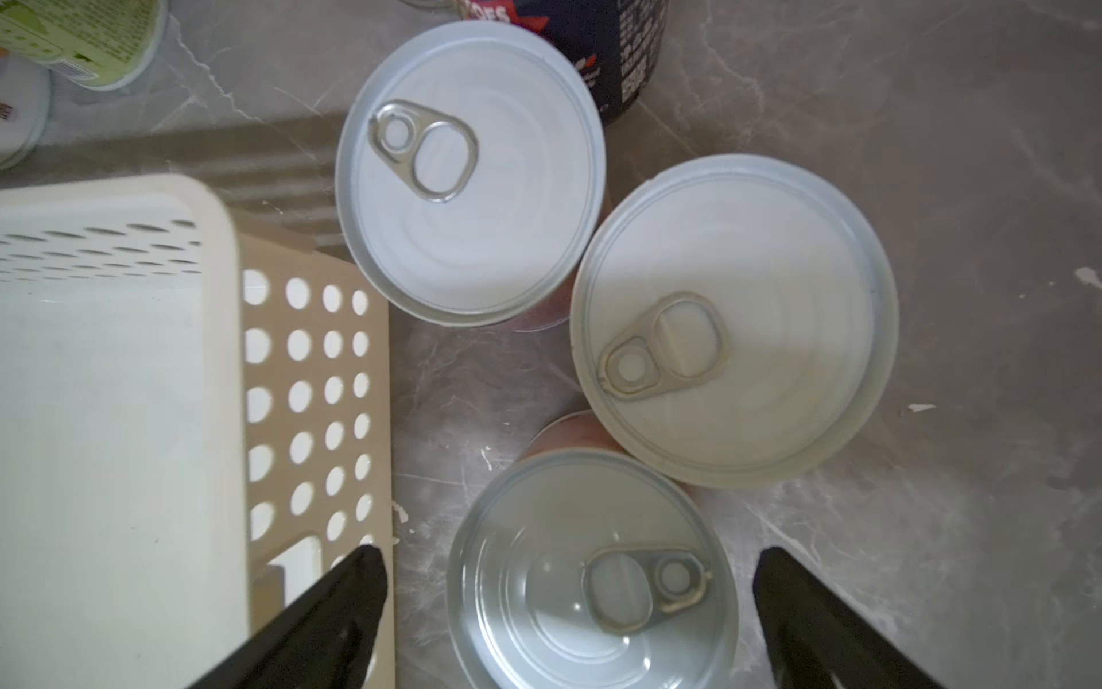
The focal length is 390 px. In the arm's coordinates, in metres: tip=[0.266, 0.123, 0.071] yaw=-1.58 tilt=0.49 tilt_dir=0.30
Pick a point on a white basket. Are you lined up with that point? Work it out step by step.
White basket: pixel (151, 529)
Spot straight below the gripper: (566, 564)
Offset right in the image: about -0.224 m
Offset up in the image: about -0.036 m (as if seen from straight overhead; perspective puts the point's pixel above the landing spot)
Image right, in the arm's axes = (cos(yaw), sin(yaw)) = (cos(-1.58), sin(-1.58)) = (-0.009, -1.000)
Image up, in the arm's axes = (-sin(yaw), cos(yaw)) = (1.000, -0.009)
Move = offset right * image right + offset up * image up = -0.224 * (-0.009, -1.000) + (-0.036) * (1.000, -0.009) = (-0.034, 0.224) m
New position = tip + move = (0.266, 0.123) + (-0.034, 0.224) = (0.232, 0.347) m
Length of the move = sqrt((-0.034)^2 + 0.224^2) = 0.227 m
Lined up (within 0.02 m)? 0.227 >= 0.02, so no
